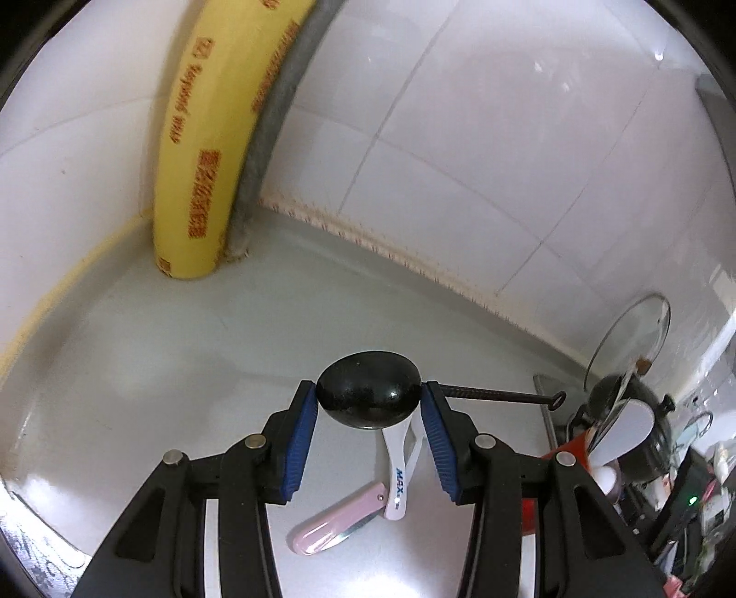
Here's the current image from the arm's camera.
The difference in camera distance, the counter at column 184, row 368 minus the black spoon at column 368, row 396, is 11 centimetres.
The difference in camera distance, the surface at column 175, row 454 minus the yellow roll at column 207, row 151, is -12 centimetres.
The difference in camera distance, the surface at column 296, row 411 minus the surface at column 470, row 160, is -23 centimetres.
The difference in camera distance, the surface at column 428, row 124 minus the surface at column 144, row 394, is 12 centimetres.
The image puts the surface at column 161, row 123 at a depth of 18 centimetres.
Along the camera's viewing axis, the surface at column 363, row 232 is 41 centimetres out.
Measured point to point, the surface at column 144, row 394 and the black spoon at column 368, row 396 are 21 centimetres apart.
